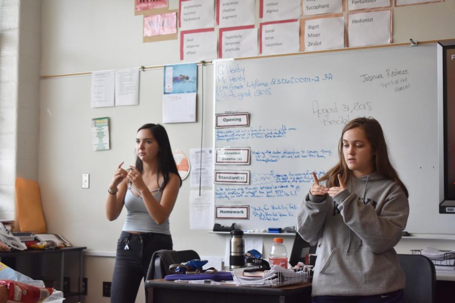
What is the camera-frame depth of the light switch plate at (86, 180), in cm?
452.3
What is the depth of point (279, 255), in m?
2.355
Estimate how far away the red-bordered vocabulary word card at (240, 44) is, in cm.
407.8
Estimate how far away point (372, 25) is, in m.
3.703
